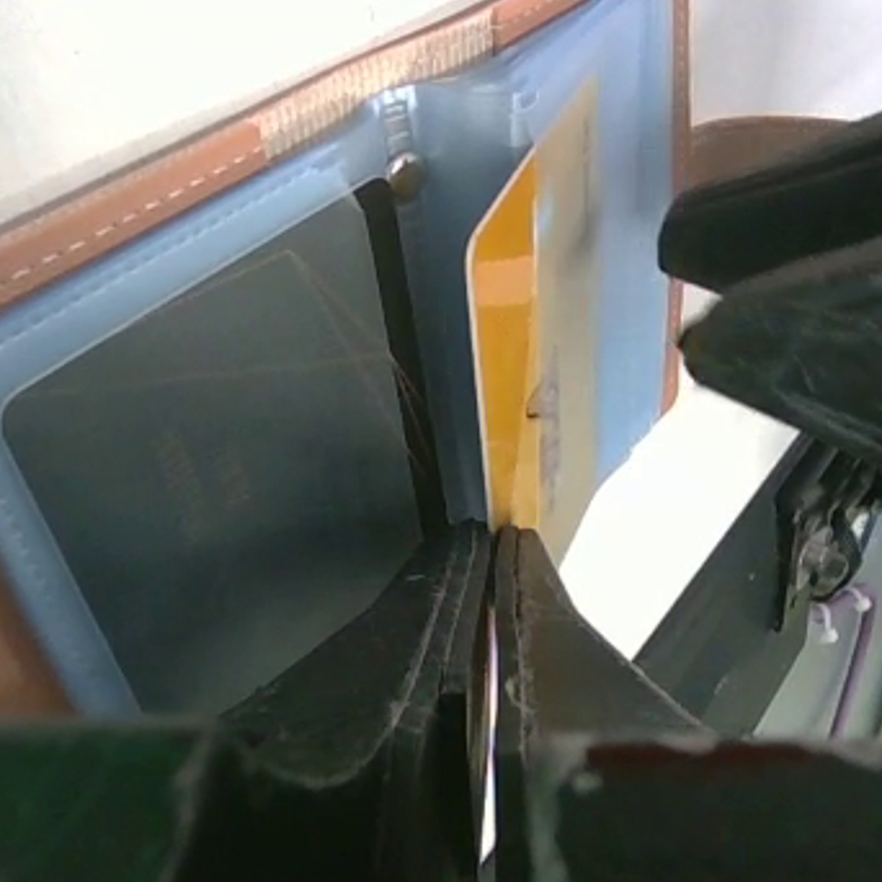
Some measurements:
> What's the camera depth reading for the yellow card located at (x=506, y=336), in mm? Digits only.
141
